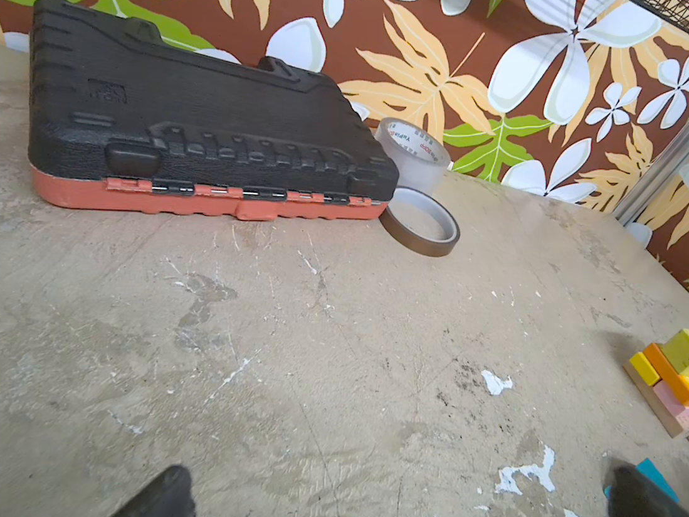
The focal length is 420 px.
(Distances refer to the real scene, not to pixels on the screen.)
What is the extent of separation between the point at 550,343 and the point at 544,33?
39.3 cm

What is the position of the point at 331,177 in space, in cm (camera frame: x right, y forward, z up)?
(-0.8, 35.1, 6.3)

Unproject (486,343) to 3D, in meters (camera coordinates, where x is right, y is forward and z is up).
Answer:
(0.124, 0.354, -0.069)

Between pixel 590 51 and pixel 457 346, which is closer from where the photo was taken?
pixel 457 346

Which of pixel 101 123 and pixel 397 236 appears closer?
pixel 101 123

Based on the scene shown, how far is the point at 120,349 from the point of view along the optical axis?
0.241 metres

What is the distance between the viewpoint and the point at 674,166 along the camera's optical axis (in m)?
0.729

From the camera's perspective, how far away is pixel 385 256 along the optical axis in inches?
15.35

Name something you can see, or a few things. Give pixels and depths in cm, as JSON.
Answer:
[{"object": "tower", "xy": [680, 378], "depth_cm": 34.9}]

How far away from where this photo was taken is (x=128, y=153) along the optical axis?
27.5cm

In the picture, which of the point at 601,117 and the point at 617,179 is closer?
the point at 601,117

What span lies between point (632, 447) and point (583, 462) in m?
0.071

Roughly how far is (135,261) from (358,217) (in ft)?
0.621

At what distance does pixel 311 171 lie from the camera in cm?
33.8

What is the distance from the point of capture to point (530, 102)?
599 mm

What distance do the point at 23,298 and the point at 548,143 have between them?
0.686m

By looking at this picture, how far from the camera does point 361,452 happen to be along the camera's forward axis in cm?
24.6

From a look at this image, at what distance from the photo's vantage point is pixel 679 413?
13.83 inches
